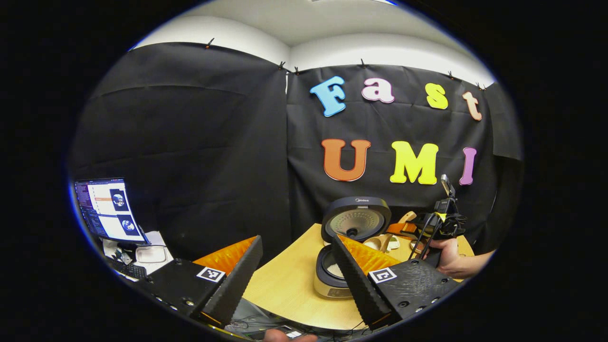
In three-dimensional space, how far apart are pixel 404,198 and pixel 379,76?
~0.935m

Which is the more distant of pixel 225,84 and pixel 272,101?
pixel 272,101

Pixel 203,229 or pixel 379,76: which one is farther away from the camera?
pixel 379,76

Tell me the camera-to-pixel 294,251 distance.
~0.605m

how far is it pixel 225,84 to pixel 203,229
~0.851m

